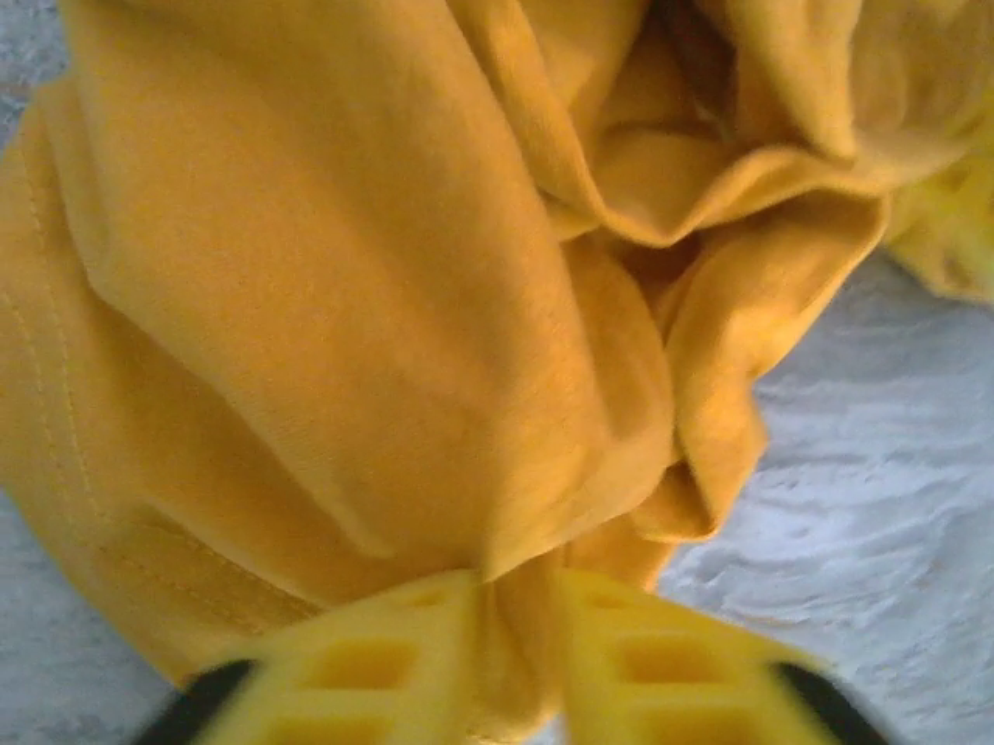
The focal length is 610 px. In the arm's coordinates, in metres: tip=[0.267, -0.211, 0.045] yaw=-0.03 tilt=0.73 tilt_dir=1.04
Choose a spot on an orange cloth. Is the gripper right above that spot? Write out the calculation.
Orange cloth: pixel (392, 291)
Spot straight below the gripper: (502, 597)
Offset right in the picture ≈ -0.023 m
Offset up in the picture ≈ 0.041 m
Picture right, in the arm's axes = (cos(yaw), sin(yaw)) = (cos(-0.03), sin(-0.03)) = (1.000, -0.030)
Picture up, in the arm's axes = (-sin(yaw), cos(yaw)) = (0.030, 1.000)
Move = offset right · picture right + offset up · picture up = -0.023 · (1.000, -0.030) + 0.041 · (0.030, 1.000) = (-0.022, 0.042) m
Target = tip + move = (0.267, -0.211) + (-0.022, 0.042) = (0.245, -0.169) m
Distance to move = √((-0.022)² + 0.042²) = 0.047 m
Lined up (within 0.02 m)? 0.047 ≥ 0.02, so no
